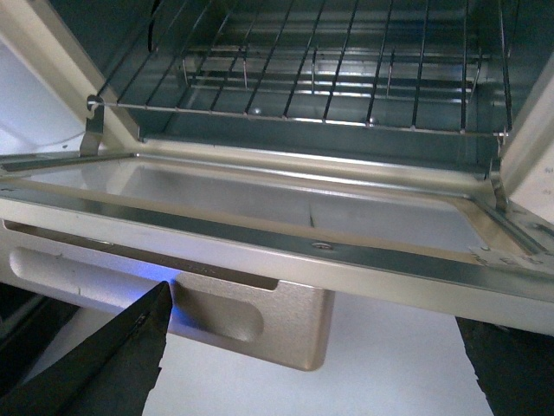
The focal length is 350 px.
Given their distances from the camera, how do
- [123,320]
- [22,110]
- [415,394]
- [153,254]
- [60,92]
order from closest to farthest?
[123,320] → [153,254] → [415,394] → [60,92] → [22,110]

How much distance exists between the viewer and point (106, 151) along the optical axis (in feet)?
0.90

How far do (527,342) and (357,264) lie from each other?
39 millimetres

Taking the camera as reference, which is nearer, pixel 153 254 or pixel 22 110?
pixel 153 254

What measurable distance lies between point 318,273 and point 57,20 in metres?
0.23

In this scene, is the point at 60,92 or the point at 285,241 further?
the point at 60,92

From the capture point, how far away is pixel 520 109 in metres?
0.17

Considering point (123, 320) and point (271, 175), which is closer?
point (123, 320)

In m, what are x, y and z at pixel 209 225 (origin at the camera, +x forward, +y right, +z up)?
(0.095, -0.018, -0.004)

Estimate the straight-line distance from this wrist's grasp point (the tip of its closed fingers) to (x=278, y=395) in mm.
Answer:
144

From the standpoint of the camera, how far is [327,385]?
0.689 ft

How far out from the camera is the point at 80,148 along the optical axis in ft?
0.83

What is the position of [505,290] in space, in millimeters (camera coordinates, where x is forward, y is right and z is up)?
(72, 48, -17)

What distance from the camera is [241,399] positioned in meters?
0.21

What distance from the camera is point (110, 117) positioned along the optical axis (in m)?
0.26

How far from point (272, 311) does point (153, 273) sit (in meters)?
0.04

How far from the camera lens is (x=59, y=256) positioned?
0.11 metres

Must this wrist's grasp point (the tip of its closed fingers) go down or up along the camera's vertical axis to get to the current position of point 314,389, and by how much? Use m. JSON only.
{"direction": "down", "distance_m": 0.086}

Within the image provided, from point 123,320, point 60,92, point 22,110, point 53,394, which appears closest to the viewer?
point 53,394

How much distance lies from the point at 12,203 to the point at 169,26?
248 mm

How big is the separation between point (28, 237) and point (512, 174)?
22.6cm

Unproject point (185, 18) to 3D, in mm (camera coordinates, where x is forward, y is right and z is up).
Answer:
(310, -83, 176)

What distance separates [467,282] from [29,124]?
39.3cm

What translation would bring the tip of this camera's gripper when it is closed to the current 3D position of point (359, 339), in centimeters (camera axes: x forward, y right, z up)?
(12.0, 4.5, -5.9)

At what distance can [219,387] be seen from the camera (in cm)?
21.9

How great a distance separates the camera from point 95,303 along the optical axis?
11.2cm

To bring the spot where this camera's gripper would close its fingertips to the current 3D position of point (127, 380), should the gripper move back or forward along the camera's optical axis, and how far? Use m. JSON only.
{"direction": "back", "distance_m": 0.025}
